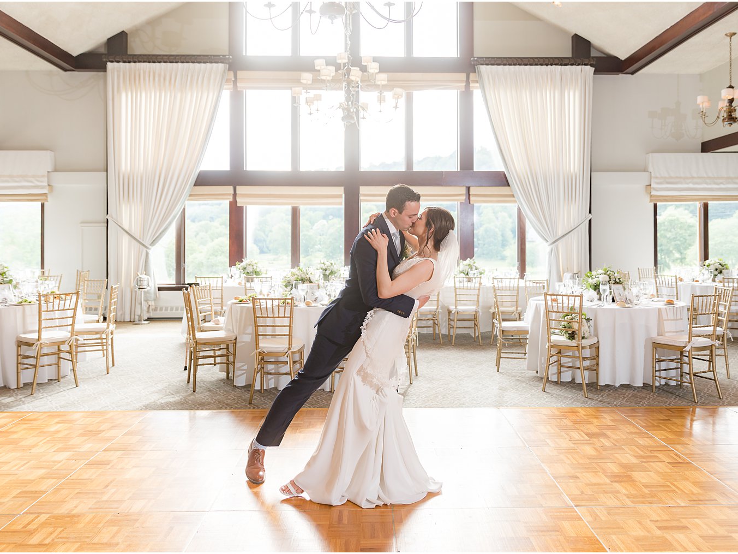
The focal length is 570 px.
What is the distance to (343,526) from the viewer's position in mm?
2819

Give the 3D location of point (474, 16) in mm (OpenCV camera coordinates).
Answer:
(1988, -4904, 10652)

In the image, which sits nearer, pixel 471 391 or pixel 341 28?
pixel 471 391

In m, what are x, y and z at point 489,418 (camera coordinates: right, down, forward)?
(0.99, 1.16, 4.63)

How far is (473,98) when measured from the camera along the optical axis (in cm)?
1079

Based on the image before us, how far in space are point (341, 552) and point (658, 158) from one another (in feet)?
33.3

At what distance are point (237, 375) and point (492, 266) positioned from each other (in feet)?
21.3

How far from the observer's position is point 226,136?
11.0 metres

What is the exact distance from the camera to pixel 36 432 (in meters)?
4.34

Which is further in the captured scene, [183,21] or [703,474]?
[183,21]

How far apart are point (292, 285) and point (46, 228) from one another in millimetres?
6985

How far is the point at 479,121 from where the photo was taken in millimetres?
10828

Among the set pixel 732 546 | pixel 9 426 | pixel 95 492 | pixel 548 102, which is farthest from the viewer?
pixel 548 102

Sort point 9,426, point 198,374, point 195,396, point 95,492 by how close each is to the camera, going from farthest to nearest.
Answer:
1. point 198,374
2. point 195,396
3. point 9,426
4. point 95,492

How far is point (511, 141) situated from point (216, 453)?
8.43 m

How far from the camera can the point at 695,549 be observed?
8.35 ft

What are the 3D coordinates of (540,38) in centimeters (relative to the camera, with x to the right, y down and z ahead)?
(325, -450, 1064)

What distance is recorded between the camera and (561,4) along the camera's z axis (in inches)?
372

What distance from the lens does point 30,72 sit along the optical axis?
10789 millimetres

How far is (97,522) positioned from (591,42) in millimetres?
10890

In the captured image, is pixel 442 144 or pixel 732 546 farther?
pixel 442 144

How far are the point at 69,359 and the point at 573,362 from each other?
5314 millimetres

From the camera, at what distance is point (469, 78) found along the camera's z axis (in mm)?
10632
